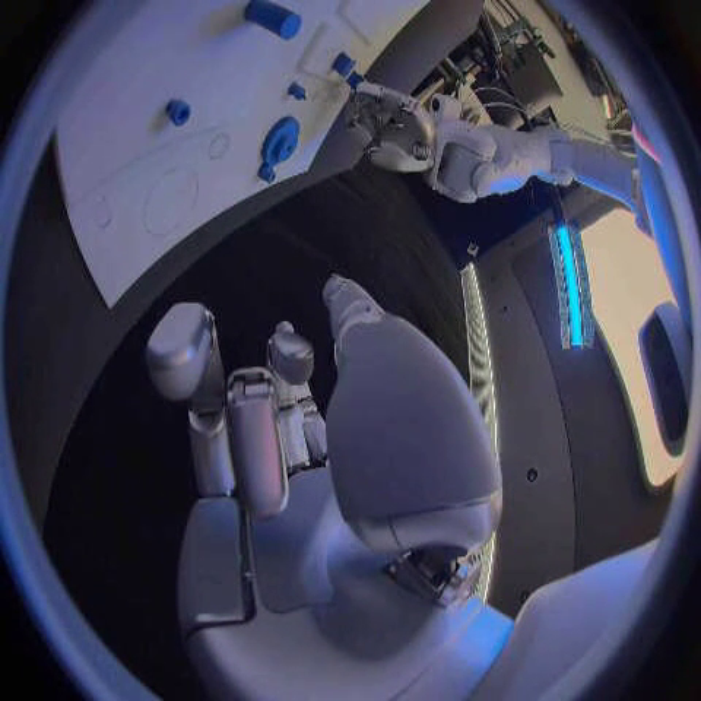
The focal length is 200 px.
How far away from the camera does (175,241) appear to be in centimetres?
16.3

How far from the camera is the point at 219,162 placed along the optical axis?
146 millimetres

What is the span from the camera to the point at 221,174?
0.526ft
